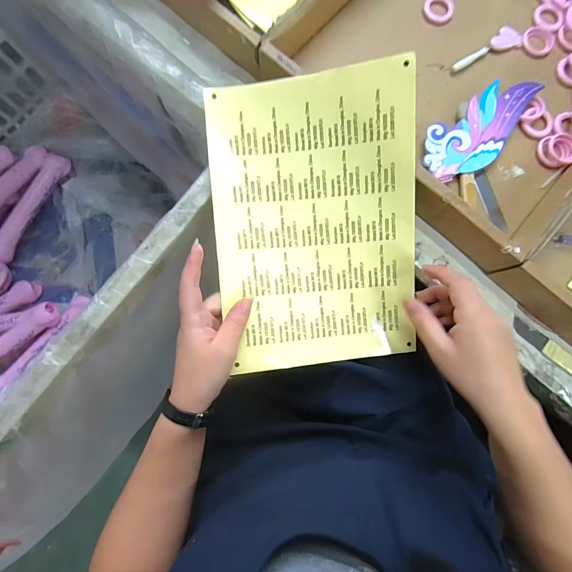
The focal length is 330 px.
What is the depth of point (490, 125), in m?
0.38
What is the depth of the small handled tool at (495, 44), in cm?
40.6
